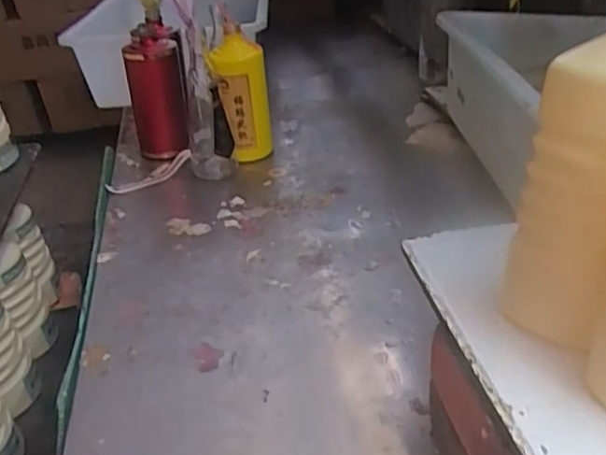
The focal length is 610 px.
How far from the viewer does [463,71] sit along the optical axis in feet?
2.880

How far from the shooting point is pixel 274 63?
113.6 cm

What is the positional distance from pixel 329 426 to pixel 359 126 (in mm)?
622

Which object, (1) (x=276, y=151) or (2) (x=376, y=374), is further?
(1) (x=276, y=151)

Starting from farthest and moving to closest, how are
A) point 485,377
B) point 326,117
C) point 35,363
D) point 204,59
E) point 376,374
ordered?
point 326,117 → point 35,363 → point 204,59 → point 376,374 → point 485,377

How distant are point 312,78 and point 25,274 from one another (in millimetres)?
633

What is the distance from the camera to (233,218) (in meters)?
0.783

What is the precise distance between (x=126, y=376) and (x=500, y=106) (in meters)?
0.593

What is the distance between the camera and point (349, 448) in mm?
473

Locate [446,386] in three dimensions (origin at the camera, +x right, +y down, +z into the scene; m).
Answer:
(0.096, 0.106, 0.419)

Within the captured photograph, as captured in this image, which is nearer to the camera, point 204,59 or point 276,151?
point 204,59

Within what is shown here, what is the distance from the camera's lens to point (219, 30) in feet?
2.735

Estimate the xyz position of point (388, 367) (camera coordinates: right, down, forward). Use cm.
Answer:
(7.8, 12.7, 56.4)

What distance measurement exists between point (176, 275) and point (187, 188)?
0.724 ft

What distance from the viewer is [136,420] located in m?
0.515

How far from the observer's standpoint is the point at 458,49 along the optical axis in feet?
2.868

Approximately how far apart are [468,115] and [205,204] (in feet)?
1.355

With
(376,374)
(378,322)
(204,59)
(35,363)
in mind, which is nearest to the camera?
(376,374)

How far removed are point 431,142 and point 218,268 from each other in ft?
1.448

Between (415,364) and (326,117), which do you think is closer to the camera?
(415,364)

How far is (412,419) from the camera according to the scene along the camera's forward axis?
50.5 cm

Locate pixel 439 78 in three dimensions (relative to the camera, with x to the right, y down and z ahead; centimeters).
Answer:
(23.9, -26.2, 108.0)

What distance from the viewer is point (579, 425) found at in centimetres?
34.3
